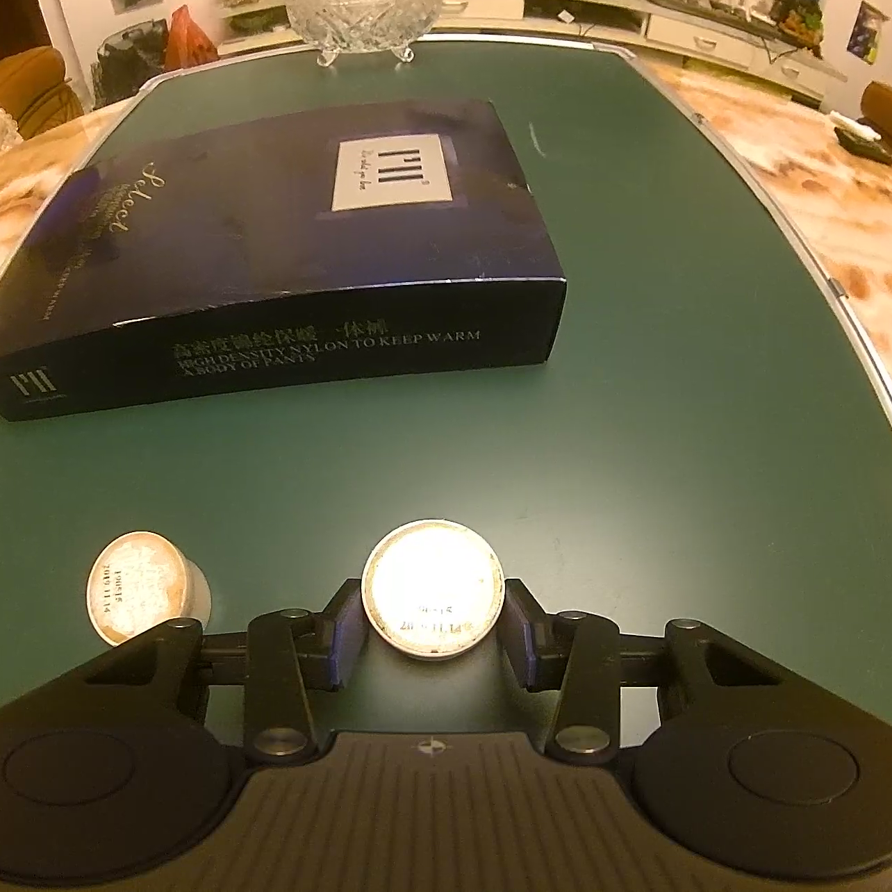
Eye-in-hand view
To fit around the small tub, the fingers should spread 38 millimeters.
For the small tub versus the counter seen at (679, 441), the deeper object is the counter.
